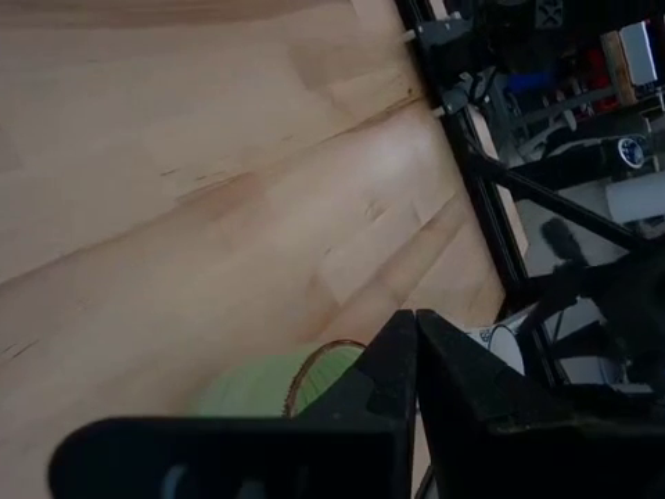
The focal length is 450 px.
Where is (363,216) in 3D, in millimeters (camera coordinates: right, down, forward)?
(32, -33, 452)

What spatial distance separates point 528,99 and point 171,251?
301.5 cm

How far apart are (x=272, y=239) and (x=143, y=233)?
0.332 feet

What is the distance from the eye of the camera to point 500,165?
0.63 m

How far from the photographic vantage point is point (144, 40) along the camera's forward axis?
0.31 metres

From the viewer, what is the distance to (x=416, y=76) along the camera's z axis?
608 millimetres

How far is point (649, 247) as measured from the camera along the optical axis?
37.0 centimetres

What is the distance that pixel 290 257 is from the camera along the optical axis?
368mm

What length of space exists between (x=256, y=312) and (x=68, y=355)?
0.401 feet

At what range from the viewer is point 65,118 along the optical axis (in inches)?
10.28

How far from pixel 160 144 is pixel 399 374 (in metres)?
0.28

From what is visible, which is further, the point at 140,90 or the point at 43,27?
the point at 140,90

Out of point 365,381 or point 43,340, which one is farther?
point 43,340

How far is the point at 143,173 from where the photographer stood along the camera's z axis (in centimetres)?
28.9

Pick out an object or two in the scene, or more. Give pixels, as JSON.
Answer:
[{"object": "green mug", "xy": [265, 388]}]

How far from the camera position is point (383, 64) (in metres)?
0.55

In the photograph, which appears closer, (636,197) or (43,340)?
(43,340)

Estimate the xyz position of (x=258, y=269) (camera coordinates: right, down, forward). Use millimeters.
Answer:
(-54, 15, 341)
